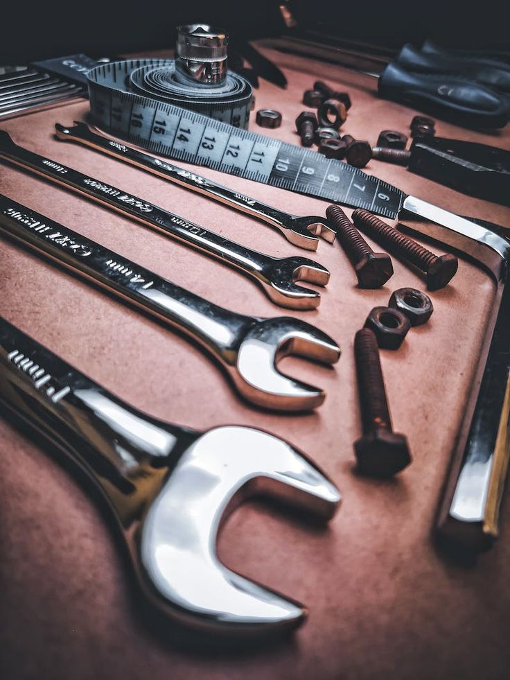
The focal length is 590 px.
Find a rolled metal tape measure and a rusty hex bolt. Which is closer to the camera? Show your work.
Rolled metal tape measure: at (220, 136), depth ≈ 19.5 cm
Rusty hex bolt: at (376, 415), depth ≈ 11.9 cm
Depths: 11.9 < 19.5
Closer to the camera: rusty hex bolt
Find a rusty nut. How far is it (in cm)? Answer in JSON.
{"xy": [388, 326], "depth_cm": 13.9}
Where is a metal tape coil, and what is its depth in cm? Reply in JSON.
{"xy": [174, 89], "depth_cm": 20.6}
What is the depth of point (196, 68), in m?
0.21
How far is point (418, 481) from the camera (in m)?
0.12
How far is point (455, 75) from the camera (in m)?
0.26
